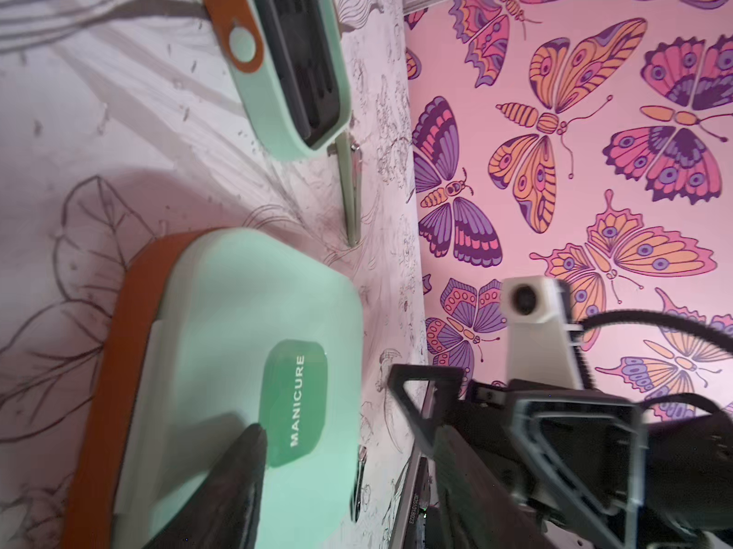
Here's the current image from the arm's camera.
I'm trying to tell which is farther from the camera, the point at <399, 177> or the point at <34, 221>.
Answer: the point at <399, 177>
Along the viewing direction, how far away is the point at <337, 367> (cm)?
Answer: 14.8cm
Compute the depth of the point at <268, 525> in camera coordinates. Give it in cm.
Answer: 10.6cm
If I'm looking through this camera, how far away is the point at <270, 99> (cm)?
Answer: 13.5cm
Which sits in front relative to the camera, the point at <371, 212> or the point at <509, 375>?
Answer: the point at <509, 375>
Using depth, how far is the point at <34, 221> from the point at <337, 367> (cm)?
Answer: 11.6cm
